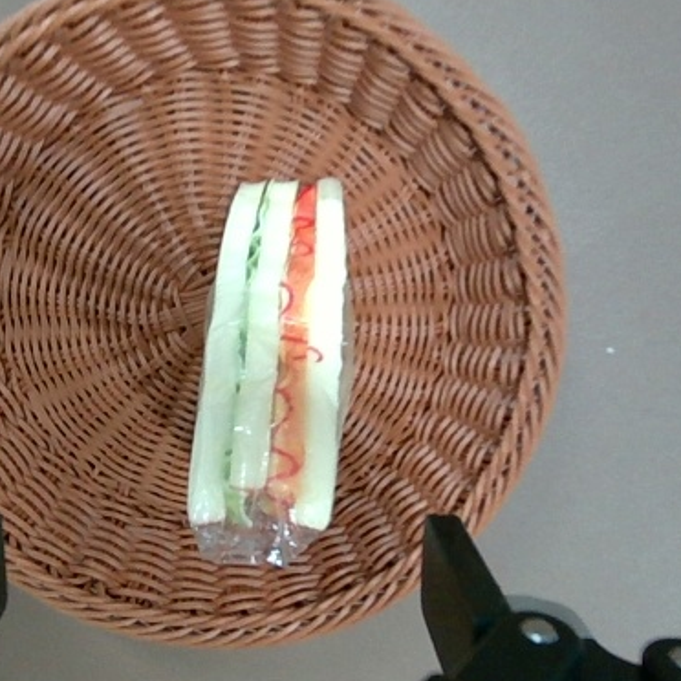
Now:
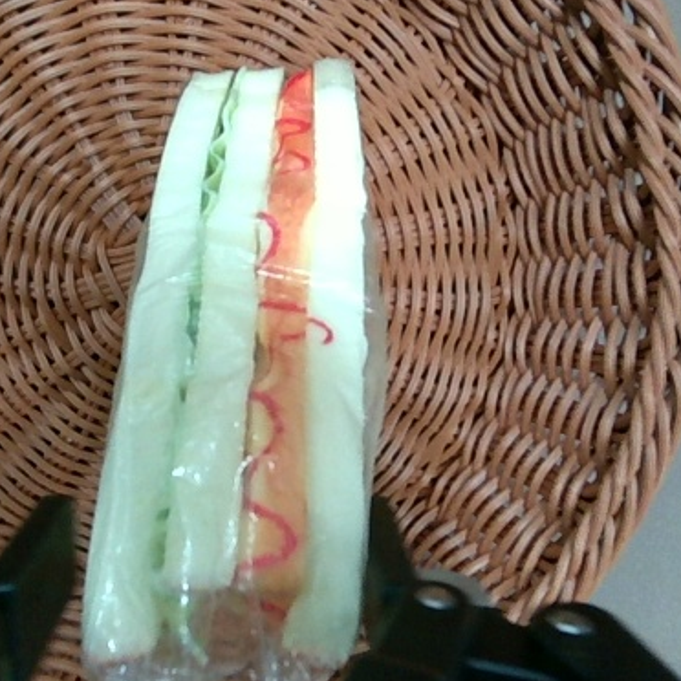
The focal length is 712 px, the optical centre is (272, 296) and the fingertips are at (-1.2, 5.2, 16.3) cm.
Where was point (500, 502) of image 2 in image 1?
[436, 465]
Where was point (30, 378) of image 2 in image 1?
[124, 376]
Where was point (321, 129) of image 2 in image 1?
[320, 227]
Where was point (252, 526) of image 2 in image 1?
[275, 459]
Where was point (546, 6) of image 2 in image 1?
[463, 151]
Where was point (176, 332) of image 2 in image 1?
[233, 354]
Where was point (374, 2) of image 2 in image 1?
[359, 133]
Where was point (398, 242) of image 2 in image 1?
[371, 292]
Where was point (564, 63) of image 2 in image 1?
[476, 184]
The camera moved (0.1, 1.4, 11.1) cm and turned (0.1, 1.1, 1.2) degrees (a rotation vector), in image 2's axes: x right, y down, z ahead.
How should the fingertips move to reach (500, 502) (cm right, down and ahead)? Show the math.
In image 1: (436, 465)
Lens distortion: small
Without the rotation = (436, 465) rotated by (-0.1, -1.1, -1.2) degrees = (425, 462)
Parallax in x = 425 - 500 = -75 px
Pixels from centre = 425 - 272 = 153 px
Depth = (focal length * move right - pixels from centre * move ahead) / parallax = (712 * 0.1 - 153 * 11.1) / (-75) = (71.2 - 1698.3) / (-75) = -1627.1 / (-75) = 21.7 cm
Right of the camera = (x - centre x) * depth / focal length = (500 - 272) * 21.7 / 712 = 6.9 cm
Down from the camera = (y - centre y) * depth / focal length = (502 - 296) * 21.7 / 712 = 6.3 cm
From the fingertips = (right, down, depth) - fingertips = (6.9, 6.3, 21.7) - (-1.2, 5.2, 16.3) = (8.1, 1.1, 5.4) cm
Between the fingers? no
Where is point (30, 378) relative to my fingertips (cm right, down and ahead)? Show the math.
In image 1: (124, 376)
Lens distortion: small
Without the rotation = (124, 376) rotated by (-0.1, -1.1, -1.2) degrees = (111, 381)
Parallax in x = 111 - 30 = 81 px
Pixels from centre = 111 - 272 = -161 px
Depth = (focal length * move right - pixels from centre * move ahead) / parallax = (712 * 0.1 - (-161) * 11.1) / 81 = (71.2 - (-1787.1)) / 81 = 1858.3 / 81 = 22.9 cm
Right of the camera = (x - centre x) * depth / focal length = (30 - 272) * 22.9 / 712 = -7.8 cm
Down from the camera = (y - centre y) * depth / focal length = (378 - 296) * 22.9 / 712 = 2.6 cm
From the fingertips = (right, down, depth) - fingertips = (-7.8, 2.6, 22.9) - (-1.2, 5.2, 16.3) = (-6.6, -2.6, 6.6) cm
Between the fingers? no
